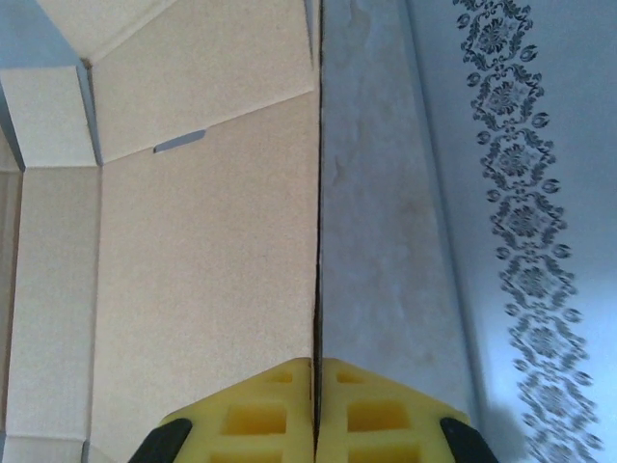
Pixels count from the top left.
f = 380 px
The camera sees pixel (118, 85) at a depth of 7 inches.
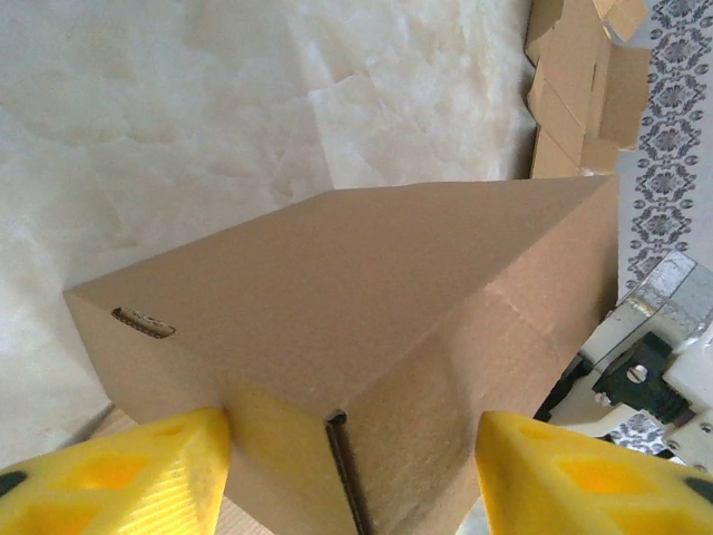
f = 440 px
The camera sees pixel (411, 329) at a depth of 4 inches.
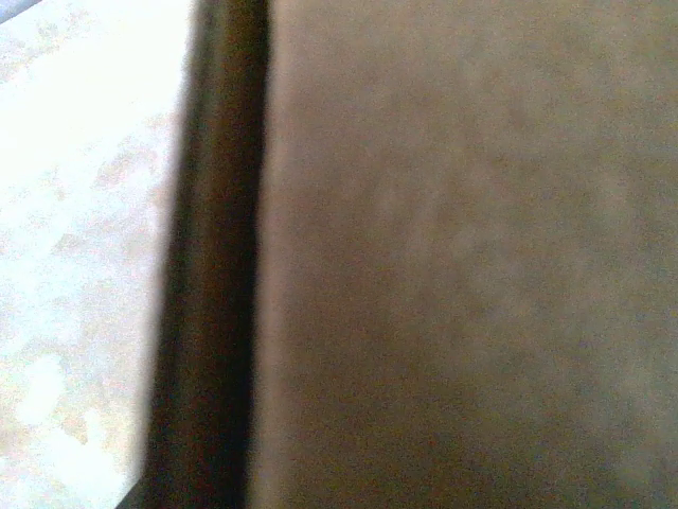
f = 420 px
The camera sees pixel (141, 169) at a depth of 8 inches.
